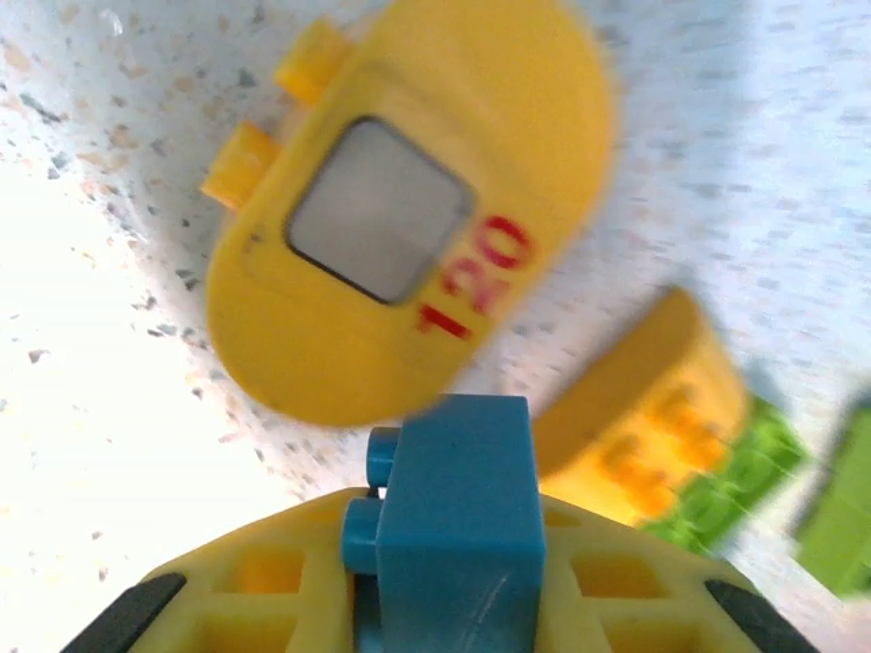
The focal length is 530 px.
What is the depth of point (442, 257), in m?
0.069
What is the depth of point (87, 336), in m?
0.090
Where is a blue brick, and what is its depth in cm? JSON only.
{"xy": [456, 524], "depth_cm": 6.3}
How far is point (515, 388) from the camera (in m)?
0.123
